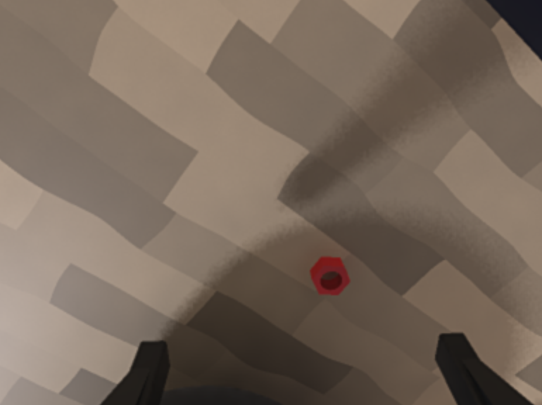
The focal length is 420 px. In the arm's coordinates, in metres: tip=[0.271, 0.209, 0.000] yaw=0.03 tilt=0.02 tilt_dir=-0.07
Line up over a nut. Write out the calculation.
Nut: at (332, 283)
Where the gripper would land: (294, 280)
Gap right in the picture ≈ 0.015 m
Gap up in the picture ≈ 0.001 m
Picture right, in the arm's axes = (cos(yaw), sin(yaw)) = (cos(0.03), sin(0.03)) = (1.000, 0.030)
Picture up, in the arm's axes = (-sin(yaw), cos(yaw)) = (-0.030, 1.000)
Move = gap right × picture right + gap up × picture up = 0.015 × (1.000, 0.030) + 0.001 × (-0.030, 1.000) = (0.015, 0.001) m
Goal = tip + move = (0.271, 0.209) + (0.015, 0.001) = (0.286, 0.210) m
Length of the move = √(0.015² + 0.001²) = 0.015 m
Lined up before moving (within 0.02 m)? 0.015 < 0.02, so yes
